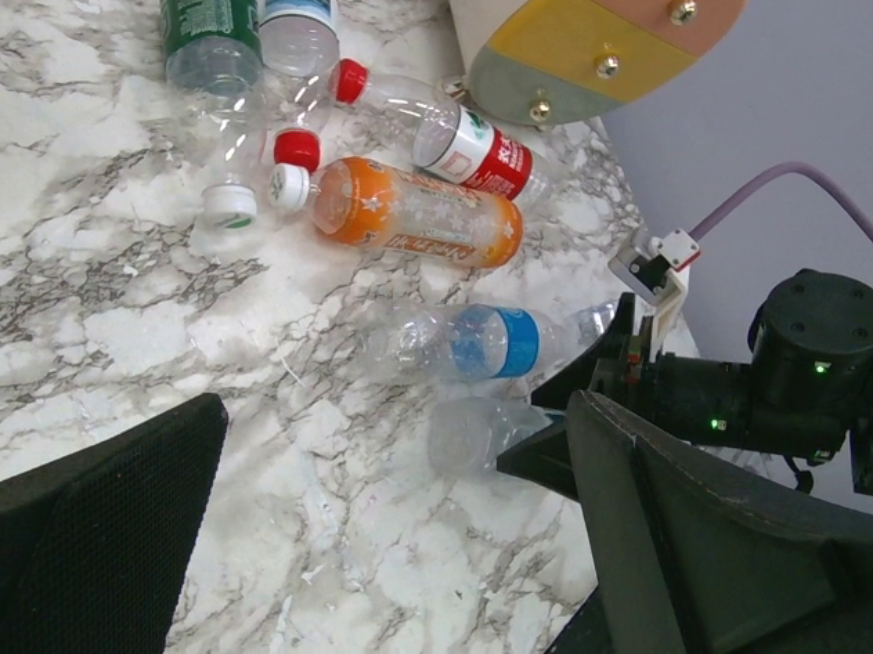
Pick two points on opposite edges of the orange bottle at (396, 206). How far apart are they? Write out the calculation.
Real span ≈ 5.8 cm
Opposite edges: (386, 248), (405, 171)
Apparent span = sqrt((405 - 386)^2 + (248 - 171)^2) = 79 px
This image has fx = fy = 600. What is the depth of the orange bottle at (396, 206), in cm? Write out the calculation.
Depth = focal length * real span / apparent span = 600 * 5.8 / 79 = 44.1 cm
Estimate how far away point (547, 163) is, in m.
0.685
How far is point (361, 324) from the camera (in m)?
0.465
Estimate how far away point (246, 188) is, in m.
0.383
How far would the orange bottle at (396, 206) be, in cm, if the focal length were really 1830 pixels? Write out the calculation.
Depth = focal length * real span / apparent span = 1830 * 5.8 / 79 = 134.4 cm
